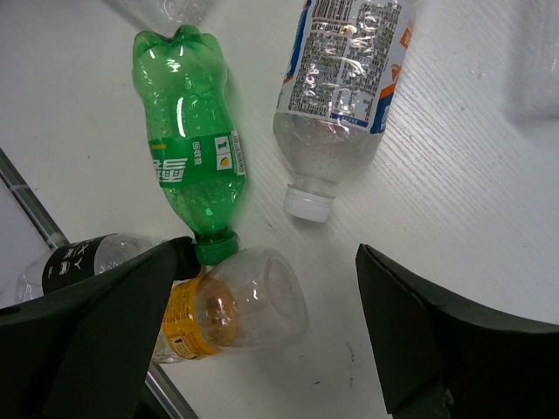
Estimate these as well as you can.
Is the green bottle at (179, 72)'s width bigger than 0.023 m?
(A) No
(B) Yes
B
How long is the green bottle at (179, 72), measured along its longest visible side?
(A) 0.332 m
(B) 1.557 m
(C) 0.718 m
(D) 0.153 m
D
depth from camera for the orange label at (181, 329)
(A) 0.225 m
(B) 0.112 m
A
Now find how far the orange label at (181, 329) is from the white-capped bottle at (352, 43).
(A) 0.059 m
(B) 0.202 m
(C) 0.373 m
(D) 0.110 m
B
